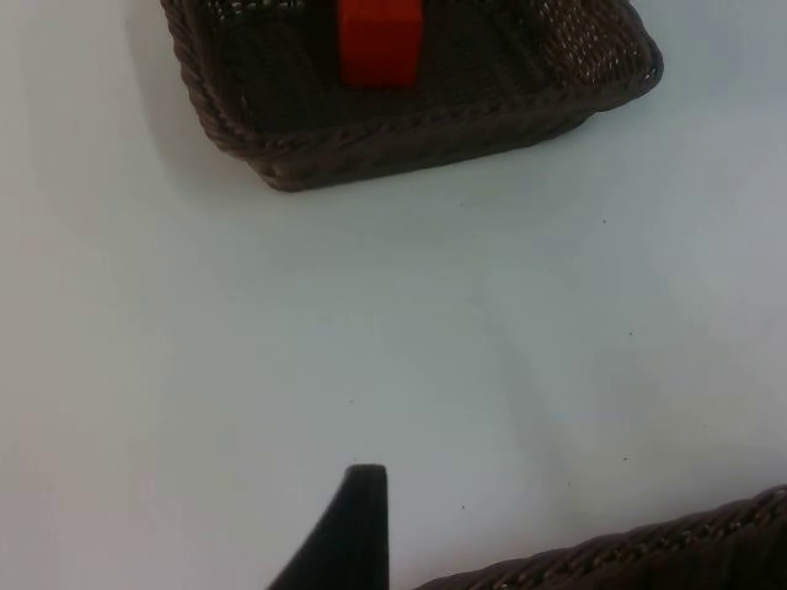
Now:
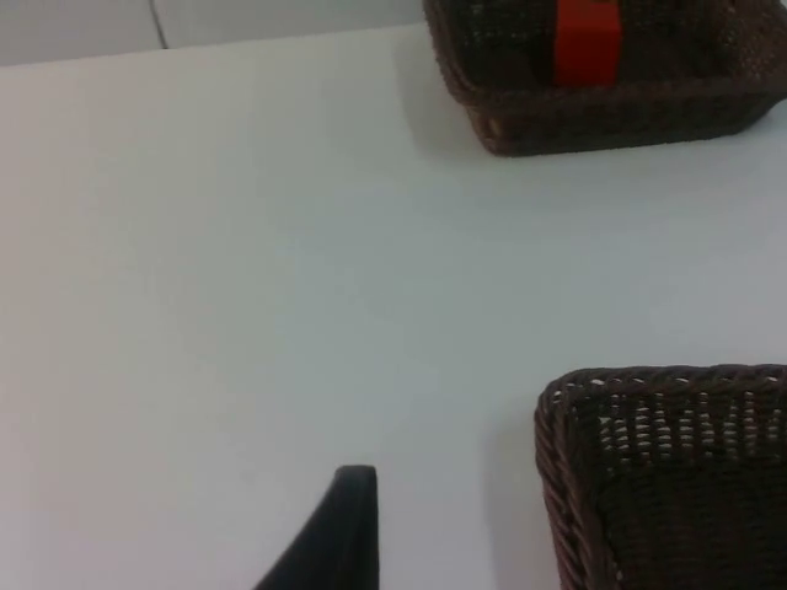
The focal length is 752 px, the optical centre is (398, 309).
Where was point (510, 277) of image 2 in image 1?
[317, 381]
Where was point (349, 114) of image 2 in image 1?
[73, 136]
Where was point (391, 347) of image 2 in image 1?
[171, 520]
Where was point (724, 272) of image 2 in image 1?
[560, 338]
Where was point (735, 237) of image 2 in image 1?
[568, 287]
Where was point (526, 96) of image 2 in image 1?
[312, 141]
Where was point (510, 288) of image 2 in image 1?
[319, 397]
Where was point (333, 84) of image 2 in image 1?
[44, 84]
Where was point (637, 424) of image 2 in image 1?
out of view
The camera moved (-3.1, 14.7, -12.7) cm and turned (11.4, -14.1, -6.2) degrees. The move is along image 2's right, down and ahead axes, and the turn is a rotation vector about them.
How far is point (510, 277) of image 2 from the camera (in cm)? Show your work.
Match in image 1: (317, 381)
Lens distortion: small
Without the rotation = (317, 381) rotated by (-11.4, 14.1, 6.2) degrees = (488, 538)
Disparity in y = 538 - 277 = 261 px
Pixels from centre = 538 - 309 = 229 px
Depth = (focal length * move down - pixels from centre * move ahead) / disparity = (752 * 14.7 - 229 * (-12.7)) / 261 = (11054.4 - (-2908.3)) / 261 = 13962.7 / 261 = 53.5 cm
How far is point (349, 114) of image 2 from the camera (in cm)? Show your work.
Match in image 1: (73, 136)
Lens distortion: small
Without the rotation = (73, 136) rotated by (-11.4, 14.1, 6.2) degrees = (292, 274)
Disparity in y = 274 - 114 = 160 px
Pixels from centre = 274 - 309 = -35 px
Depth = (focal length * move down - pixels from centre * move ahead) / disparity = (752 * 14.7 - (-35) * (-12.7)) / 160 = (11054.4 - 444.5) / 160 = 10609.9 / 160 = 66.3 cm
